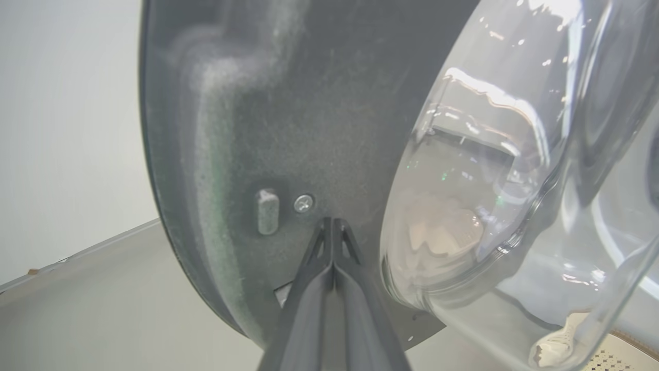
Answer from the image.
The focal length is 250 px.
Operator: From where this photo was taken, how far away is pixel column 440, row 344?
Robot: 19.0 inches
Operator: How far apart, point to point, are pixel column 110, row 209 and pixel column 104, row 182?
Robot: 2.9 inches
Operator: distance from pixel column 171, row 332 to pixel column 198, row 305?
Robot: 2.8 inches
